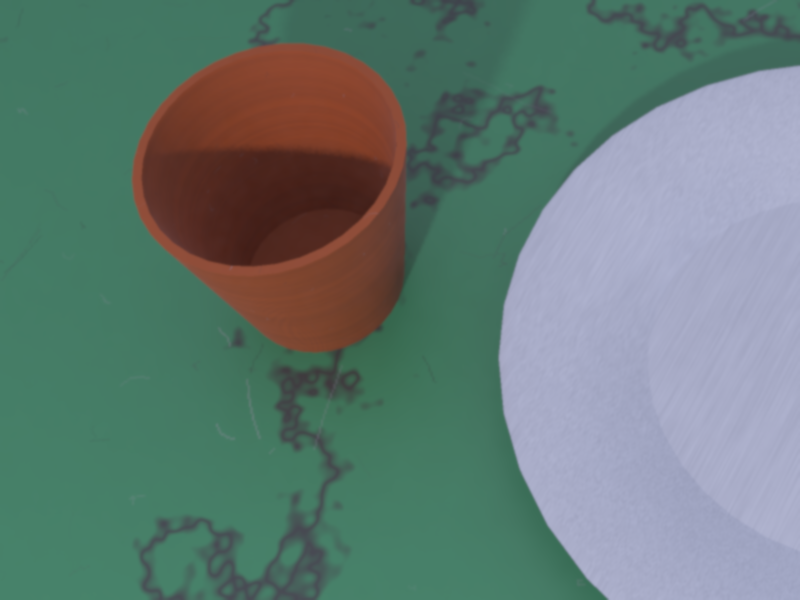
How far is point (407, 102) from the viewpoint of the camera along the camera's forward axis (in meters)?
0.440

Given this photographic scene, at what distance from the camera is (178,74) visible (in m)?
0.466

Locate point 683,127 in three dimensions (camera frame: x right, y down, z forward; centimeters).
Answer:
(9.8, -6.0, 39.6)

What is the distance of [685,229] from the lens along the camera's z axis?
387mm

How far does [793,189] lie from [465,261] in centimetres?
11.4

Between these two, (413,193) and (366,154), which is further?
(413,193)

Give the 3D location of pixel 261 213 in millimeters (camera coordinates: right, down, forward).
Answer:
(-50, -31, 409)

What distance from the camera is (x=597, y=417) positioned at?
1.169 ft

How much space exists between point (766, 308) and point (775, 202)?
0.134 feet

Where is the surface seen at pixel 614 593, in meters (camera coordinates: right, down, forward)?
(0.061, 0.083, 0.323)

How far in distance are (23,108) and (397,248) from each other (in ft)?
0.647

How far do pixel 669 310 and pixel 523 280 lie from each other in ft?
0.162

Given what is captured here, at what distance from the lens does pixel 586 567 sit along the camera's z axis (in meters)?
0.328

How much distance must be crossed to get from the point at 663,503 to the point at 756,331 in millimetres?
68

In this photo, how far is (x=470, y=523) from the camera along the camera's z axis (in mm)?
358

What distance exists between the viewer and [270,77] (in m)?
0.369

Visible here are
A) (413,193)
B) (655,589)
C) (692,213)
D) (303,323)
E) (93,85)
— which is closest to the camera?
(655,589)

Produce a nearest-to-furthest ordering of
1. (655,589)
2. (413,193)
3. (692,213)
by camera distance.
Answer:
(655,589) < (692,213) < (413,193)

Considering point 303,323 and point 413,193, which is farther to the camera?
point 413,193

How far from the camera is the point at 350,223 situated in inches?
16.27

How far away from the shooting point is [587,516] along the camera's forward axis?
1.106 ft

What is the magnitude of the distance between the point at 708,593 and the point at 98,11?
34.3 cm
